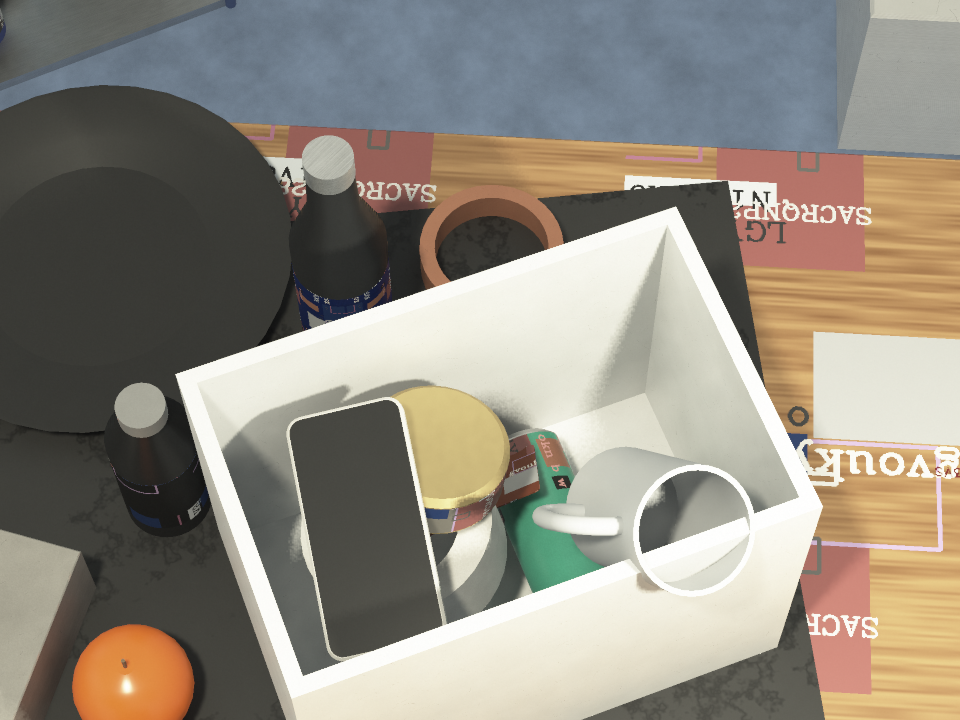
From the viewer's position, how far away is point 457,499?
1280 mm

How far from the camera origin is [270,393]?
129.5 cm

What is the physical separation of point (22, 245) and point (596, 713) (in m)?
0.504

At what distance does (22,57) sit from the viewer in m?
2.715

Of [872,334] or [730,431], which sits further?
[872,334]

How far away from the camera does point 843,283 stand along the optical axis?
1.530 meters

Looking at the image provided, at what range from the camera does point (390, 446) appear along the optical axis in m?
1.277

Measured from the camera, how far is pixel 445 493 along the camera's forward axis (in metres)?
1.281

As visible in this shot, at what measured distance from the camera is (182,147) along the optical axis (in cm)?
156.7

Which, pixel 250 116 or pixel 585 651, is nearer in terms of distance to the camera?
pixel 585 651

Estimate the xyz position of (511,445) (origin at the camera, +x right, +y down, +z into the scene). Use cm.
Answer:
(2.0, 5.3, 141.6)

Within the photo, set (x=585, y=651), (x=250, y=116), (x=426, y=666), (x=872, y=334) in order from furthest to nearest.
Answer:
(x=250, y=116) > (x=872, y=334) > (x=585, y=651) > (x=426, y=666)

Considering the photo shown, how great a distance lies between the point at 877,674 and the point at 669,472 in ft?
0.955

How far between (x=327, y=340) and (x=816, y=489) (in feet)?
1.219

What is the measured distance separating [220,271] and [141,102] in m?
0.142

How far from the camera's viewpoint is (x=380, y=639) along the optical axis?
1.253m

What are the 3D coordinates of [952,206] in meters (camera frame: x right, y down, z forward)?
(0.324, -0.105, 1.557)
